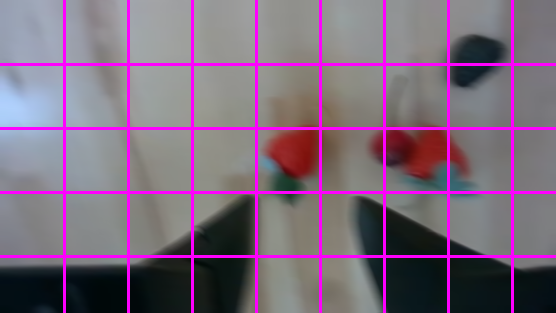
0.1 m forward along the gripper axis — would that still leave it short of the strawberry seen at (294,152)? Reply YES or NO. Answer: NO
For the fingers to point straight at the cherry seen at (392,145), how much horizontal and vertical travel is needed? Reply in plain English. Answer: Aligning the claw with the cherry seen at (392,145) in the gripper's frame takes 0.056 m to the right and 0.006 m up.
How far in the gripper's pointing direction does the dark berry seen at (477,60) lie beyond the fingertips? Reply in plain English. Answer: Only counting the approach direction, the dark berry seen at (477,60) is forward of the fingertip plane by 0.064 m.
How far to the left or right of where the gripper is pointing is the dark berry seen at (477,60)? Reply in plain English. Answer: Compared with the fingertips, the dark berry seen at (477,60) sits off to the side by 0.097 m to the right.
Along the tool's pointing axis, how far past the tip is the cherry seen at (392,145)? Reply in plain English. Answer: Looking down the gripper's axis, the fingertips are behind the cherry seen at (392,145) by 0.063 m.
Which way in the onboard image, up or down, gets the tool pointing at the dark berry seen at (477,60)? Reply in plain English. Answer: Aiming the end effector at the dark berry seen at (477,60) requires, in the camera image, a move up.
